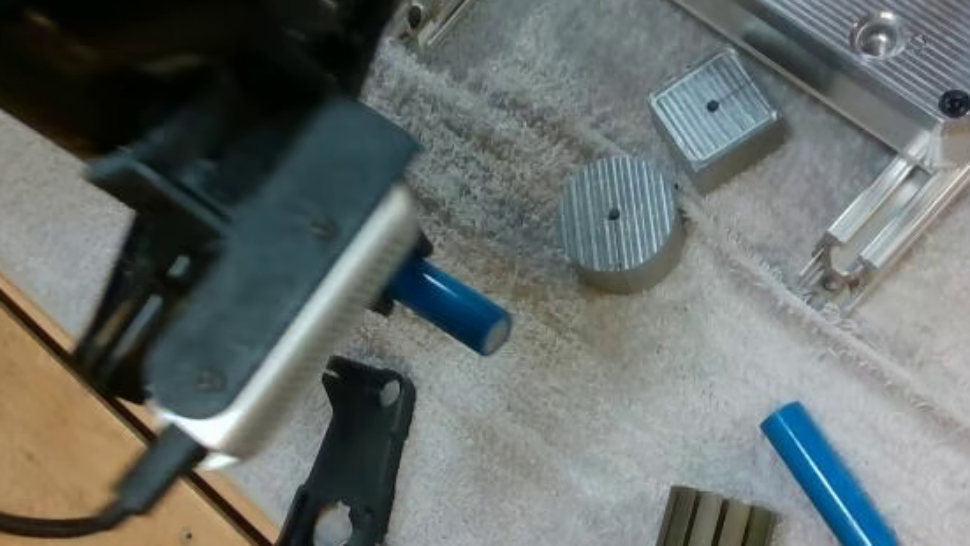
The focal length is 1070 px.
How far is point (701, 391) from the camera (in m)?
0.433
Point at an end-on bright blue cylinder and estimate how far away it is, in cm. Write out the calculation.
Pixel: (444, 302)
Edge pixels: (438, 327), (466, 284)
Size in pixels = √((466 - 438)² + (327 - 284)²) = 51 px
Physical size ≈ 1.8 cm
Depth = focal length · physical size / size in pixels = 1070 · 1.8 / 51 = 37.8 cm
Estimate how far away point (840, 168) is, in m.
0.440
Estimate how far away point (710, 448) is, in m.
0.428
